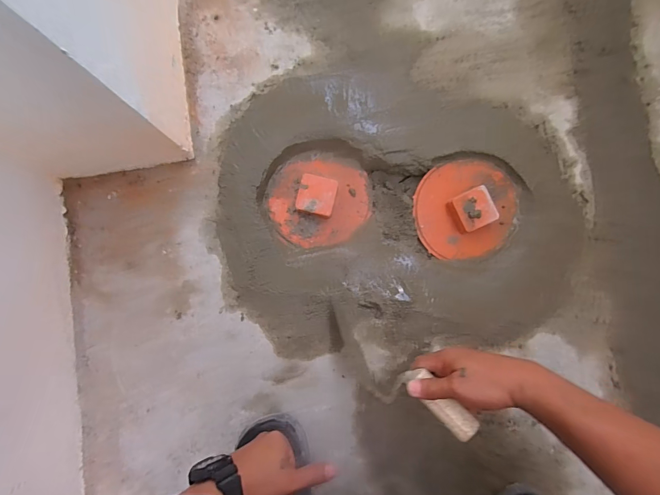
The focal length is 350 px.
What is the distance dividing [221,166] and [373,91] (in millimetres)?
264

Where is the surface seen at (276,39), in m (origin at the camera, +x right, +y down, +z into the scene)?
(-0.085, -0.329, 0.545)

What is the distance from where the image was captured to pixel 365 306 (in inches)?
20.37

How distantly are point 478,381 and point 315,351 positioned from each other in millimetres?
232

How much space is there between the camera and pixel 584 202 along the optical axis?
0.541m

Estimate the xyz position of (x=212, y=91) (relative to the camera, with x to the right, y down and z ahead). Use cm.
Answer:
(-18.3, -24.4, 54.0)

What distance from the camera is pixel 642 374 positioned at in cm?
60.5

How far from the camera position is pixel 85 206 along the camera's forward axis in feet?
1.727

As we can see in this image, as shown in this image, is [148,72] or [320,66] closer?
[148,72]

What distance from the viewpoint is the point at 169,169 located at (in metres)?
0.534

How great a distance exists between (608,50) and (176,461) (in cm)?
92.5

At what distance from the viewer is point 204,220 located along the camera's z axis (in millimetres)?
527

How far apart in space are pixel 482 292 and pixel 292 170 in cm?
35.1

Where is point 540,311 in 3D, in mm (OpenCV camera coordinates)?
(324, 98, 533)

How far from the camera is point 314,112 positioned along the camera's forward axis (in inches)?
21.28

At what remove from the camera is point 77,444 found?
0.495 meters

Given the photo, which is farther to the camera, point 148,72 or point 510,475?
point 510,475

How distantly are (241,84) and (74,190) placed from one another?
0.990ft

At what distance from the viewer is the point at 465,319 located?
0.521 m

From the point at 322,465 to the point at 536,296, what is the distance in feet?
1.301
